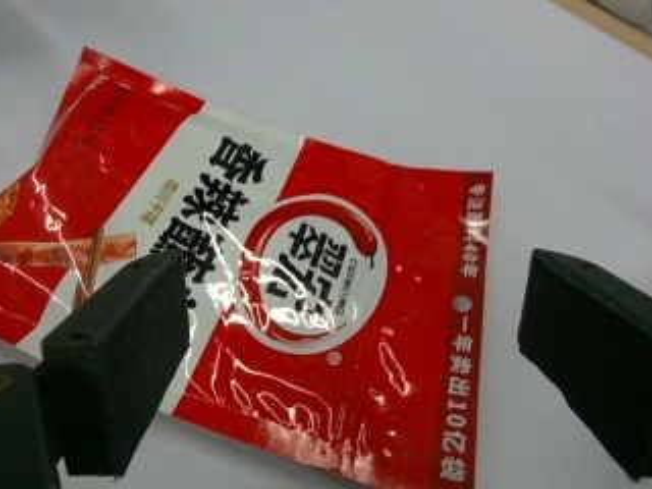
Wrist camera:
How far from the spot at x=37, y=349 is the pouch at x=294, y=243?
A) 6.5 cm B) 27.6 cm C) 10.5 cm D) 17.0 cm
C) 10.5 cm
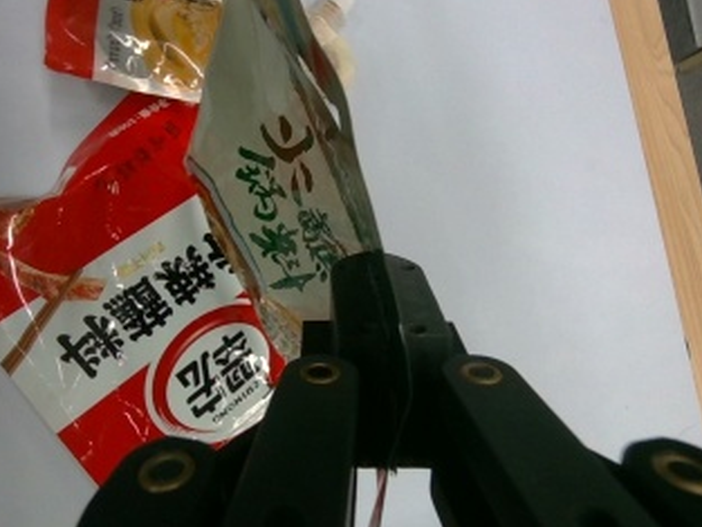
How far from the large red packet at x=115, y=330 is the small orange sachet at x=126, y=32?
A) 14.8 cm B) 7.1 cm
A) 14.8 cm
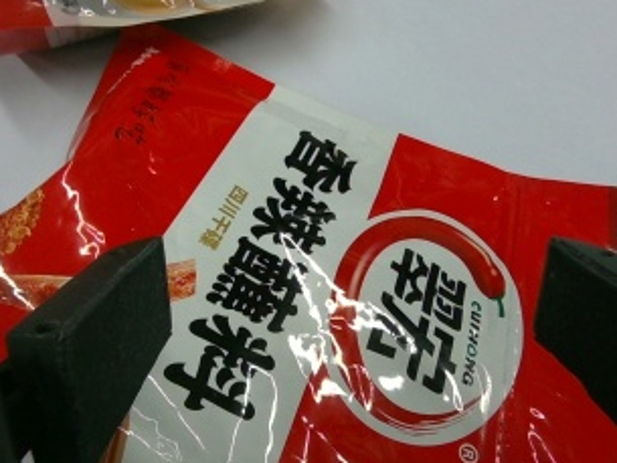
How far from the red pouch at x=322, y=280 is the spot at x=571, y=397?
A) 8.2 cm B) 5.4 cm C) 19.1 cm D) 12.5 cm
A) 8.2 cm
